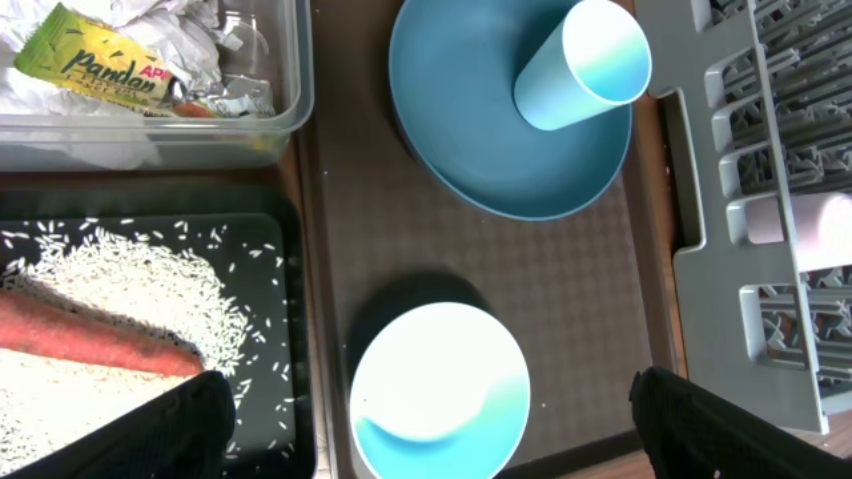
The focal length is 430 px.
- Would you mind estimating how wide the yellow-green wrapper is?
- ~4.0 cm
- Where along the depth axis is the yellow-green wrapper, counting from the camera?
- ~24.7 cm
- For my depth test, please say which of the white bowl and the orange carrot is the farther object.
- the white bowl
